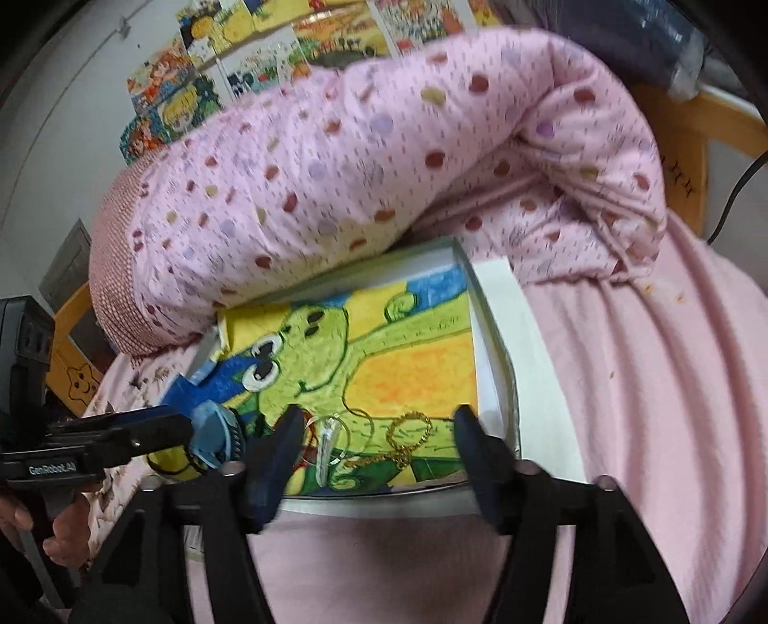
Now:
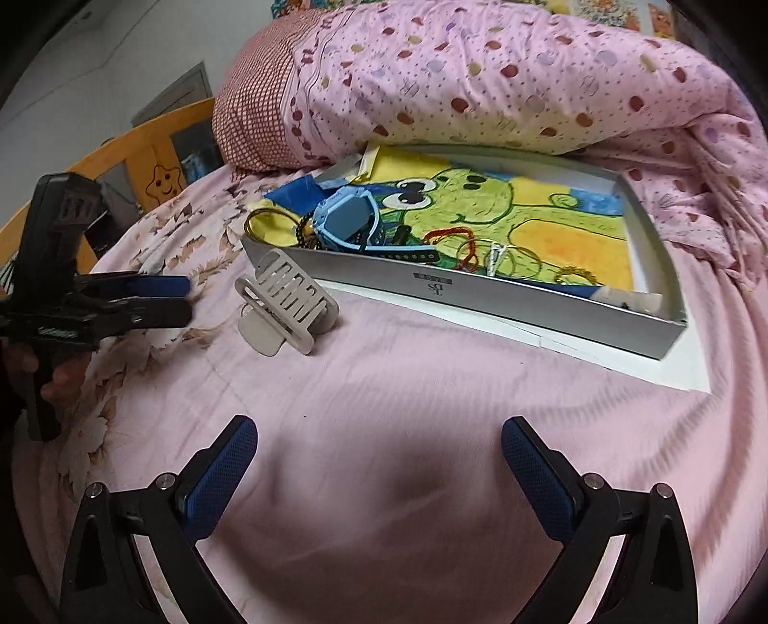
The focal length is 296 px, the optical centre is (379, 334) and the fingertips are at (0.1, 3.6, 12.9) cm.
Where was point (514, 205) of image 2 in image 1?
[349, 344]
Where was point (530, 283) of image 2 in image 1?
[345, 493]
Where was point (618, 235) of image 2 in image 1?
[462, 325]
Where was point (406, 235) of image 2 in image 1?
[262, 427]
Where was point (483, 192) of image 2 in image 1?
[321, 336]
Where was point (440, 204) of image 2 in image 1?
[285, 371]
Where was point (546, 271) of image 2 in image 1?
[378, 431]
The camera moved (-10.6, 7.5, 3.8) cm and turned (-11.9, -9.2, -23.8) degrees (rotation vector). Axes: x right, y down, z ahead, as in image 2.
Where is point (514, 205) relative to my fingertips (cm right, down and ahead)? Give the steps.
Same point in image 1: (349, 344)
Lens distortion: too large to triangulate
Depth by eye: about 25.0 cm
Right of the camera: about 13.4 cm
Down from the camera: about -12.7 cm
From the fingertips = (right, down, depth) - fingertips = (13.4, -12.7, 25.0) - (0.1, 3.6, 12.9) = (13.3, -16.3, 12.1) cm
Between the fingers? no
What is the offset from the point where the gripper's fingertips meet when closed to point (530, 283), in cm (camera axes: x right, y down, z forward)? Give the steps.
Same point in image 1: (345, 493)
Lens distortion: too large to triangulate
Depth by eye: about 13.8 cm
Right of the camera: about 7.9 cm
Down from the camera: about -2.6 cm
From the fingertips = (right, down, depth) - fingertips = (7.9, -2.6, 13.8) - (0.1, 3.6, 12.9) = (7.8, -6.2, 0.9) cm
Between the fingers? no
